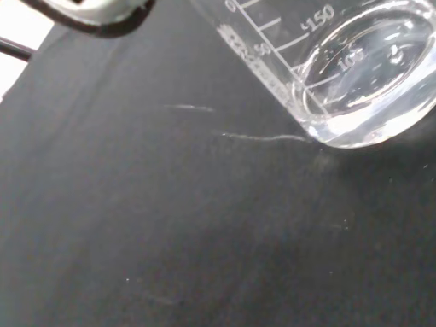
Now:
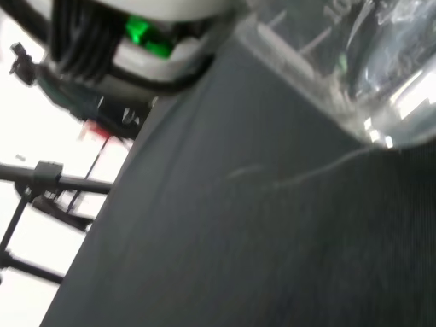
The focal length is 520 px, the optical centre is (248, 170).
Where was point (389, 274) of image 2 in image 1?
[296, 230]
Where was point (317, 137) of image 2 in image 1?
[262, 107]
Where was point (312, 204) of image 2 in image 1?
[250, 161]
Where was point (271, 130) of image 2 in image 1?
[222, 79]
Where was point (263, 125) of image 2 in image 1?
[214, 71]
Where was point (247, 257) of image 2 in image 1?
[189, 184]
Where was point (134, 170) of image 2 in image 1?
[62, 48]
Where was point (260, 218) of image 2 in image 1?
[204, 156]
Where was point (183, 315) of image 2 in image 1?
[125, 213]
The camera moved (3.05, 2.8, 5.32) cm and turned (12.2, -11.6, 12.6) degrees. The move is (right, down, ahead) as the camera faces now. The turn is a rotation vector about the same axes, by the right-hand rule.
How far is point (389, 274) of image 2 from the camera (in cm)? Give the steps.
Match in image 1: (296, 230)
Lens distortion: small
Without the rotation = (296, 230) rotated by (-12.2, 11.6, -12.6) degrees = (437, 326)
Shift in y = 326 - 274 = 52 px
Pixels from centre = 326 - 170 = 156 px
Depth = (focal length * move down - pixels from centre * move ahead) / shift = (520 * 2.8 - 156 * 5.32) / 52 = (1456 - 829.92) / 52 = 626.08 / 52 = 12.0 cm
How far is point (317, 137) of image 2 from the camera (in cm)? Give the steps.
Match in image 1: (262, 107)
Lens distortion: small
Without the rotation = (262, 107) rotated by (-12.2, 11.6, -12.6) degrees = (366, 204)
Shift in y = 204 - 137 = 67 px
Pixels from centre = 204 - 170 = 34 px
Depth = (focal length * move down - pixels from centre * move ahead) / shift = (520 * 2.8 - 34 * 5.32) / 67 = (1456 - 180.88) / 67 = 1275.12 / 67 = 19.0 cm
